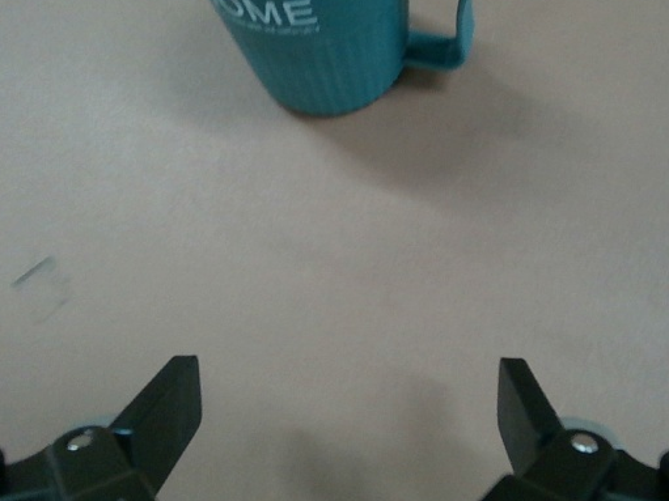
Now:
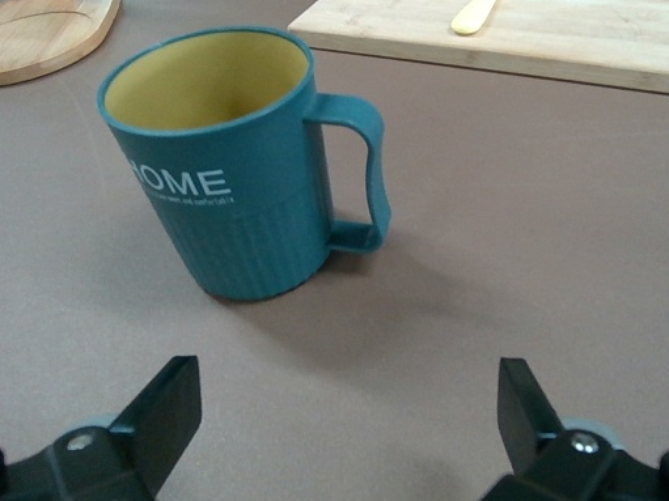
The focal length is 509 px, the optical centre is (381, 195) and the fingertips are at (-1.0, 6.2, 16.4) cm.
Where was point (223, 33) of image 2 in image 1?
out of view
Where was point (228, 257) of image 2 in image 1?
[308, 79]
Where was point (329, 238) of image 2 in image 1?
[405, 53]
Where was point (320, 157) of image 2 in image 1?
out of view
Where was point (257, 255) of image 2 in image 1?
[337, 77]
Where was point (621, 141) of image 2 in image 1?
out of view
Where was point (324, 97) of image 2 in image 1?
out of view
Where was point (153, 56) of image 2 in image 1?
out of view
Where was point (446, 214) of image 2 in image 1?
[528, 23]
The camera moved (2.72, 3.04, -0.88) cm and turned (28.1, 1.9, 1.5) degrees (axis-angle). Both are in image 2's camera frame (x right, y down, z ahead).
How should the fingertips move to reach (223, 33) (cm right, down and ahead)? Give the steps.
Match in image 1: out of view, so can't triangulate
Estimated depth ≈ 22.6 cm
Right of the camera = (x − centre x) × depth ÷ focal length = (223 − 381) × 22.6 ÷ 509 = -7.0 cm
Down from the camera = (y − centre y) × depth ÷ focal length = (33 − 195) × 22.6 ÷ 509 = -7.2 cm
From the fingertips = (right, down, depth) − fingertips = (-7.0, -7.2, 22.6) − (-1.0, 6.2, 16.4) = (-6.0, -13.4, 6.2) cm
Between the fingers? no
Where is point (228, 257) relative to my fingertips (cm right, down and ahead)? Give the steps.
Match in image 1: (308, 79)
Lens distortion: small
With the camera's turn undone = (308, 79) rotated by (-28.1, -1.9, -1.5) degrees = (290, 336)
Disparity in y = 336 − 257 = 79 px
Pixels from centre = 336 − 195 = 141 px
Depth = (focal length × move down − pixels from centre × move ahead) ÷ disparity = (509 × 3.04 − 141 × (-0.88)) ÷ 79 = (1547.36 − (-124.08)) ÷ 79 = 1671.44 ÷ 79 = 21.2 cm
Right of the camera = (x − centre x) × depth ÷ focal length = (228 − 381) × 21.2 ÷ 509 = -6.4 cm
Down from the camera = (y − centre y) × depth ÷ focal length = (257 − 195) × 21.2 ÷ 509 = 2.6 cm
From the fingertips = (right, down, depth) − fingertips = (-6.4, 2.6, 21.2) − (-1.0, 6.2, 16.4) = (-5.4, -3.6, 4.8) cm
Between the fingers? no
